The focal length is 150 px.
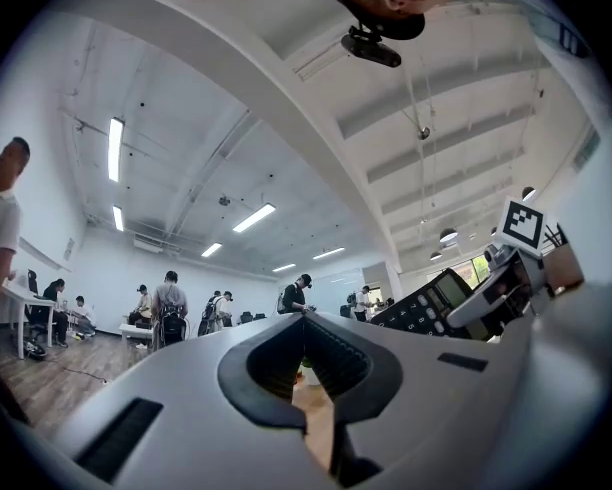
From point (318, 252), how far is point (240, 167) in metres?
4.58

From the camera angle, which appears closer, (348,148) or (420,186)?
(348,148)

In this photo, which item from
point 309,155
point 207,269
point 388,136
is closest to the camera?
point 309,155

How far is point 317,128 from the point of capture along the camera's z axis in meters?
0.91

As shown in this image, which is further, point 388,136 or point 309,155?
point 388,136

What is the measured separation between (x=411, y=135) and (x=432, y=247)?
535.8 cm

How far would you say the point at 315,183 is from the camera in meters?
3.26

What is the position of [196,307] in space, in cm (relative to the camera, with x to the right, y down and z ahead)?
(-386.9, 225.6, 446.8)

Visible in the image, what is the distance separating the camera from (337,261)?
19.802ft

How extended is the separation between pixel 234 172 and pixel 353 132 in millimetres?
2323

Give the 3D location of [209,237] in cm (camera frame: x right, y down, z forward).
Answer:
(-338.0, -24.7, 476.0)

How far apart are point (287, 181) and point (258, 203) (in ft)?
3.31

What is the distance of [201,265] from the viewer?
5.05 metres

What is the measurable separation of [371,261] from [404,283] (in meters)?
2.10

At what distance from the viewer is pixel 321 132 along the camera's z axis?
3.220ft

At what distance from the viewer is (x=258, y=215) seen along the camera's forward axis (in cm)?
275.6

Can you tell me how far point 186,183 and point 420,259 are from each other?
27.474 feet

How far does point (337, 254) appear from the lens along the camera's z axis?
6.12 m

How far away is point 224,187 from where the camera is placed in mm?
2975

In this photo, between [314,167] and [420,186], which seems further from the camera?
[420,186]

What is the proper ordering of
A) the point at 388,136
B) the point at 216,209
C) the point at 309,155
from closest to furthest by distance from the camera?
the point at 309,155 < the point at 388,136 < the point at 216,209

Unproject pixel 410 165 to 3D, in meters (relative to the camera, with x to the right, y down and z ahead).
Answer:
(2.419, -1.815, 2.841)

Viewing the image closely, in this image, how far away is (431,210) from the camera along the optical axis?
436.3 cm
